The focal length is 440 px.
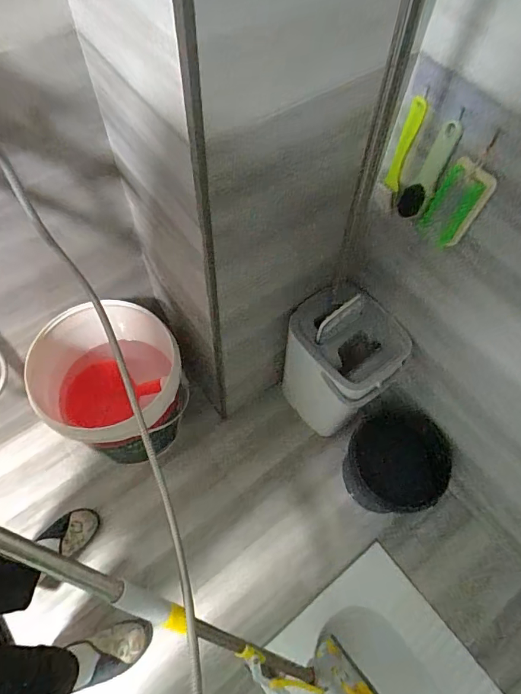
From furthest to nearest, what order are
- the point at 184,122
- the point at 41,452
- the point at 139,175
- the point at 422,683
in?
the point at 41,452 > the point at 422,683 > the point at 139,175 > the point at 184,122

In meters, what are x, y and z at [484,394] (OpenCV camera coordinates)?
(0.529, 0.111, 1.029)

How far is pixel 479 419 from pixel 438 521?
29.0 cm

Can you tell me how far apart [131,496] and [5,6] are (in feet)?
3.341

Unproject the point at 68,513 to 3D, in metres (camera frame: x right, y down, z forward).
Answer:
(-0.483, 0.420, 1.097)

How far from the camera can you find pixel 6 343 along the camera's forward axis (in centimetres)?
94.8

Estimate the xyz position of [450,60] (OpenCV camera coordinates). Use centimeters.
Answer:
(25.2, -38.2, 58.0)

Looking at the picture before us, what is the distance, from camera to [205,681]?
0.972 m

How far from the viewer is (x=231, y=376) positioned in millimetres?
1219

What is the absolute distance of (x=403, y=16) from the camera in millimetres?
402

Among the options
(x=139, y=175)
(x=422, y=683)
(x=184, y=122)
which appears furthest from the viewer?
(x=422, y=683)

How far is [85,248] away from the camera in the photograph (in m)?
0.960

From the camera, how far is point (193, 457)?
4.035 ft

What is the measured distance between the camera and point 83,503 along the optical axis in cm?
111.5

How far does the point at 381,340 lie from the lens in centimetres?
99.3

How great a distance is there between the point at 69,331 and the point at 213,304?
345 millimetres

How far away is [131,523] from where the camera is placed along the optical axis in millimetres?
1124

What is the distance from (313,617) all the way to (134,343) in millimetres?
813

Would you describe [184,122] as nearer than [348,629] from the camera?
Yes

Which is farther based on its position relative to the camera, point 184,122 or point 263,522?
point 263,522

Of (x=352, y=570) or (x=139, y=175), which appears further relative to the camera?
(x=352, y=570)

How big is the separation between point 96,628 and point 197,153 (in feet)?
3.334

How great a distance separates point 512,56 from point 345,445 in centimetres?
92.3
